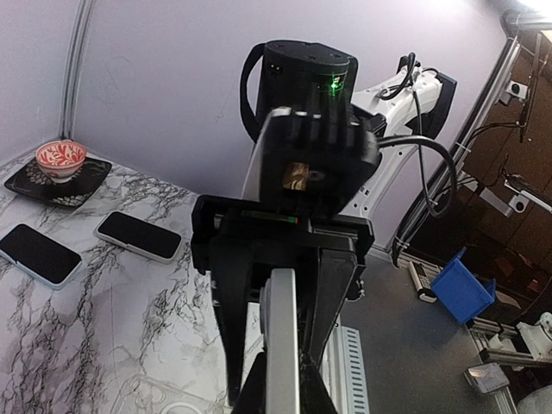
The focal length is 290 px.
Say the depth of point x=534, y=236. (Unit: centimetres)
180.2 cm from the camera.

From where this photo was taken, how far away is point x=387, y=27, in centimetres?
Roughly 52.5 cm.

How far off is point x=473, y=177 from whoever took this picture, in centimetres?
Looks like 64.7 cm.

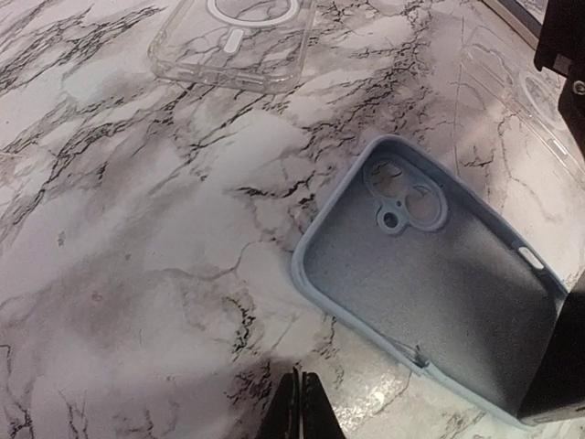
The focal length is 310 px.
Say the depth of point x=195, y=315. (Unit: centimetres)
9.9 cm from the camera.

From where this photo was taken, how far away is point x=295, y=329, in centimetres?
Roughly 10.3 cm.

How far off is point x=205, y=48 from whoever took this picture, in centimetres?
Looks like 13.5 cm.

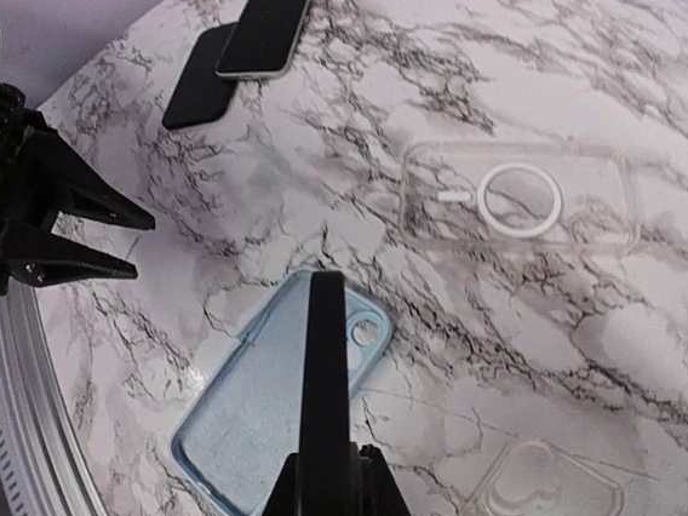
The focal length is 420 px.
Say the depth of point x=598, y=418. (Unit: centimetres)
18.4 cm from the camera.

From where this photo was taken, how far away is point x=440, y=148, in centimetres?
Roughly 27.6 cm.

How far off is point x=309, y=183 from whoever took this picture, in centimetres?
Looks like 29.2 cm.

